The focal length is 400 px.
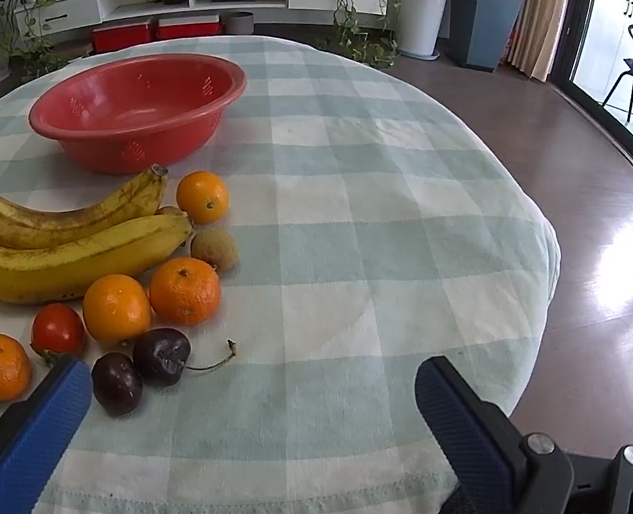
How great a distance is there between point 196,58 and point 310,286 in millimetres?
276

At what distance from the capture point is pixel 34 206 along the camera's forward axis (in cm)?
26.1

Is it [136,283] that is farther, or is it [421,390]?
[136,283]

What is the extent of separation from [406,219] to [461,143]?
0.518ft

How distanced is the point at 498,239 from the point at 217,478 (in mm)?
249

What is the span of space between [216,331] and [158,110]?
275mm

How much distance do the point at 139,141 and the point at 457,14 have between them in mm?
2262

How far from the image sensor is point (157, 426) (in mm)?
164

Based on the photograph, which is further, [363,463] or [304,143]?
[304,143]

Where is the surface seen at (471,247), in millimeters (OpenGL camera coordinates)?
(114, 7, -273)

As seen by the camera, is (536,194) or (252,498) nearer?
(252,498)

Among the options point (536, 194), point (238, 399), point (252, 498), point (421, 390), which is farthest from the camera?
point (536, 194)

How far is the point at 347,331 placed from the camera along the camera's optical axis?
217 millimetres

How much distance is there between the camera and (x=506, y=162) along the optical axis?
1338 millimetres

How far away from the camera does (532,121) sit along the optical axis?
1646mm

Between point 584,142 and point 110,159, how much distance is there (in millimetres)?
2117

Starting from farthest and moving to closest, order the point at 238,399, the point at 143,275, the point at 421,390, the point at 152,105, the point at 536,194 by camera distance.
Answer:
the point at 536,194, the point at 152,105, the point at 143,275, the point at 238,399, the point at 421,390

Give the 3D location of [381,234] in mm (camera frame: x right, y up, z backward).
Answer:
(46, 15, -274)

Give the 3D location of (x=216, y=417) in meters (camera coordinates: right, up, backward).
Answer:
(-0.046, -0.077, -0.173)

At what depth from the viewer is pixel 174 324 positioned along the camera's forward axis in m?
0.205

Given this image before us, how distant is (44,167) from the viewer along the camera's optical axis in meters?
0.295

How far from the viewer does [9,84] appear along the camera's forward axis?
5.059ft

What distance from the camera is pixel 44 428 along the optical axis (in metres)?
0.069
